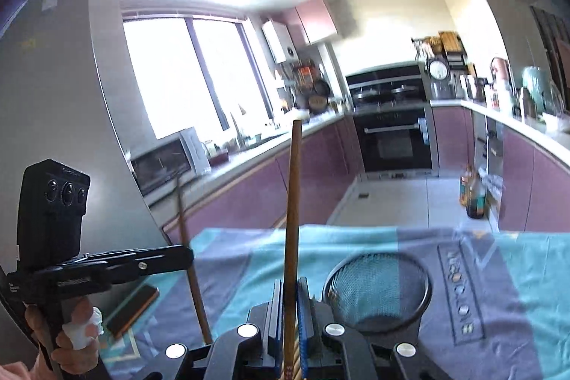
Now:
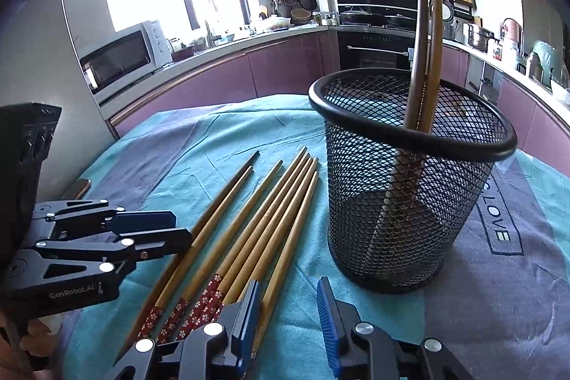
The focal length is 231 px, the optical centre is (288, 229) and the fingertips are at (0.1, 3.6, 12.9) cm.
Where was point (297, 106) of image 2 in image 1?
[322, 240]
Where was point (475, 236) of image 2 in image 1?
[442, 335]
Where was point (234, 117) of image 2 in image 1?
[276, 252]
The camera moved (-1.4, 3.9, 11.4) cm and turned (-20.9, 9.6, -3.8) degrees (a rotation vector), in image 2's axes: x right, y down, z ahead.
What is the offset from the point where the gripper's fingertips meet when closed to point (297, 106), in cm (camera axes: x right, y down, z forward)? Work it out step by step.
Same point in image 1: (322, 240)
Lens distortion: too large to triangulate
Depth ≈ 27.2 cm
Right of the camera ≈ 1.1 cm
Down from the camera ≈ -16.2 cm
Offset = (right, down, depth) − fingertips = (1.1, -16.2, 27.2) − (0.1, 3.6, 12.9) = (1.0, -19.8, 14.3) cm
Between the fingers? no
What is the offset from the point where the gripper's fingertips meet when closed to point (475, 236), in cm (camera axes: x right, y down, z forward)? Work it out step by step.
Same point in image 1: (442, 335)
Lens distortion: large, but it mostly cancels out here
Corrected for the turn = (442, 335) rotated by (20.9, -9.6, 3.8) degrees = (377, 246)
Parallax in x = 377 − 475 = -98 px
Pixels from centre = 377 − 288 = 89 px
Depth = (focal length × move right − pixels from centre × move ahead) / parallax = (231 × (-1.4) − 89 × 11.4) / (-98) = (-323.4 − 1014.6) / (-98) = -1338 / (-98) = 13.7 cm
Right of the camera ≈ 14.6 cm
Down from the camera ≈ 0.6 cm
Offset = (right, down, depth) − fingertips = (14.6, 0.6, 13.7) − (0.1, 3.6, 12.9) = (14.5, -3.0, 0.8) cm
Between the fingers? no
